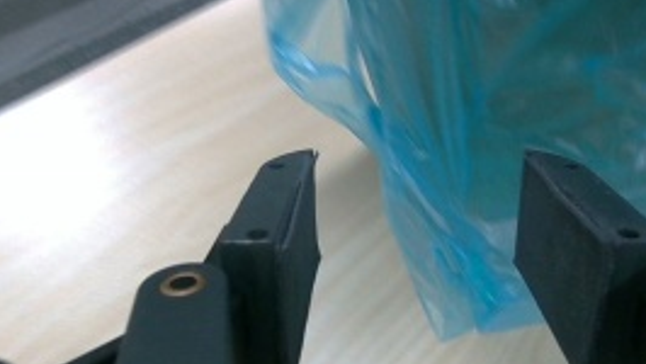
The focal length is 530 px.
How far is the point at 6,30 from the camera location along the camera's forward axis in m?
1.56

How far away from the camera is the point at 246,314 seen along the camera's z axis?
78 millimetres

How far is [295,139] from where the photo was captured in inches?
12.61

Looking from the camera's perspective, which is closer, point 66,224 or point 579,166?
point 579,166

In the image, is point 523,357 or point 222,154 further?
point 222,154

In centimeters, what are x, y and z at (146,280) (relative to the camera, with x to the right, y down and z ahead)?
(-2.3, 1.3, 7.2)

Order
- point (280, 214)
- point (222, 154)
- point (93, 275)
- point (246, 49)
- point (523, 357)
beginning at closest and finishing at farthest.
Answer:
point (280, 214)
point (523, 357)
point (93, 275)
point (222, 154)
point (246, 49)

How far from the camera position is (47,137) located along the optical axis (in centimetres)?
33.7

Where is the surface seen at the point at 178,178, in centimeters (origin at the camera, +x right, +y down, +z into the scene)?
(-8.1, -0.3, 30.8)

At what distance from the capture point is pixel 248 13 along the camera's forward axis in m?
0.41

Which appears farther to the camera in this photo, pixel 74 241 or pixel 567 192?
pixel 74 241

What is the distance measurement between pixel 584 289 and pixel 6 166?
333 millimetres

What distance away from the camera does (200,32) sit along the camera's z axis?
398mm

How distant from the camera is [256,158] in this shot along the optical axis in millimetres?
312

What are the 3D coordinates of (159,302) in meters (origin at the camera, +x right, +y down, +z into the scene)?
(-0.020, 0.015, 0.068)

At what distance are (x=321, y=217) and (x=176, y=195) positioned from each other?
8.2 centimetres

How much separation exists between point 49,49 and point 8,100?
208mm

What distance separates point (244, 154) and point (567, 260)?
252mm

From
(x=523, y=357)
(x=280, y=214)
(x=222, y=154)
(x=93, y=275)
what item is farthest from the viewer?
(x=222, y=154)

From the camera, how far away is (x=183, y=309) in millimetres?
66

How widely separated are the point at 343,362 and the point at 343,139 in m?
0.13

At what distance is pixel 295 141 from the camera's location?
1.045 feet

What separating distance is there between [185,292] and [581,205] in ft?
0.20
